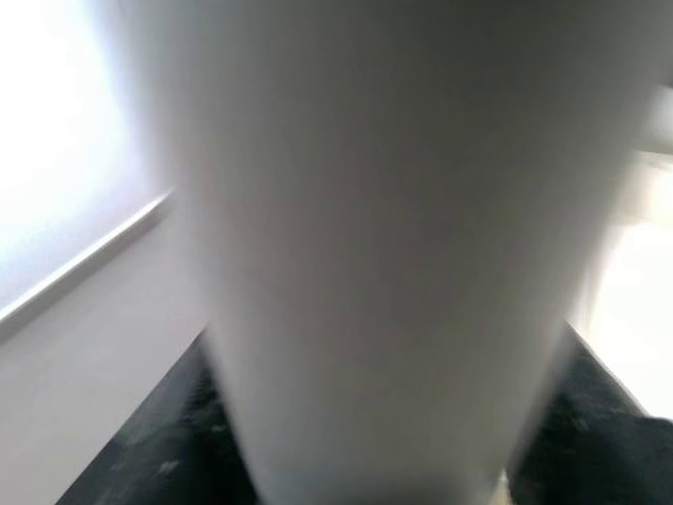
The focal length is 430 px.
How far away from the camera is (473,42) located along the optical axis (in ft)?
0.140

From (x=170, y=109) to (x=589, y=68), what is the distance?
0.046m

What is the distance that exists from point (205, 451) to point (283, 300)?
2.6 cm

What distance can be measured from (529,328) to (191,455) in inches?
2.03

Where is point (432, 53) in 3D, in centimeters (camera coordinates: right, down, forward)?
(1.0, -2.0, 4.3)

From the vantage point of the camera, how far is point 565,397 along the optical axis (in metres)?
0.065

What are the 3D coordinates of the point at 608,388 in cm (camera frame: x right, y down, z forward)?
(4.0, 2.0, 6.3)

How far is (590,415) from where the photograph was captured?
61 millimetres

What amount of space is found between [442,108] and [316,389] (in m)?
0.041

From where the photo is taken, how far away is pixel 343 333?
58mm

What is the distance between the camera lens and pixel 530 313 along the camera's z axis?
0.061m

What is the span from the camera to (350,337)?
58 millimetres

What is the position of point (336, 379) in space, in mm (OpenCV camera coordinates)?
(0, 18, 61)

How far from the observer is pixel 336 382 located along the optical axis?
6.1 centimetres

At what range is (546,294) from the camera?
0.061m

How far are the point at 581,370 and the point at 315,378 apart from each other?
0.042m

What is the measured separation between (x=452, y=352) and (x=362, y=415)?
0.054 ft

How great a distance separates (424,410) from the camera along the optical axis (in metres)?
0.064
